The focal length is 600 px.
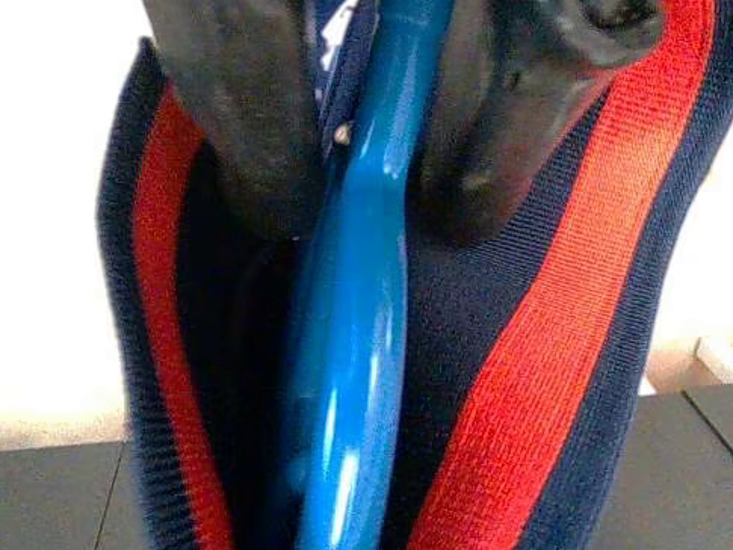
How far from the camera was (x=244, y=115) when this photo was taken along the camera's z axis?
0.066 m

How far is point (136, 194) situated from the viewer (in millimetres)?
77

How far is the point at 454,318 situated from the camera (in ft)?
0.321

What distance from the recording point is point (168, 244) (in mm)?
83

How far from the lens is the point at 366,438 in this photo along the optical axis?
2.63 inches

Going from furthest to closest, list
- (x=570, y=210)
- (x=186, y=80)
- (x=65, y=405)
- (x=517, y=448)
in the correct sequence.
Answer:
(x=65, y=405) > (x=570, y=210) > (x=517, y=448) > (x=186, y=80)

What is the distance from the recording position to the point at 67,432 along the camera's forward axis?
1.001 meters

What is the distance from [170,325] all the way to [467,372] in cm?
4.4

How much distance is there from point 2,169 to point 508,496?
87.9 cm

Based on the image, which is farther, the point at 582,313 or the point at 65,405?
the point at 65,405

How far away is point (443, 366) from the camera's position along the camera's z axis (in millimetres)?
94

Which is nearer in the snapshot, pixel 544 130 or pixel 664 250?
pixel 544 130

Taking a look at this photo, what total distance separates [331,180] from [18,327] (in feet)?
3.197

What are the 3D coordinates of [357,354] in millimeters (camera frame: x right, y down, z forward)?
(-1, 9, 68)

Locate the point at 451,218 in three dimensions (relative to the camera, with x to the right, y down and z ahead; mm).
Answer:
(12, -8, 89)

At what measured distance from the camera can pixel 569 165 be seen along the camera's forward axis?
10.5 centimetres

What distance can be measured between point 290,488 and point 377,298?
2.5 centimetres

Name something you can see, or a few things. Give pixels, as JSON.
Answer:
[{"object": "blue hanger", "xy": [355, 355]}]
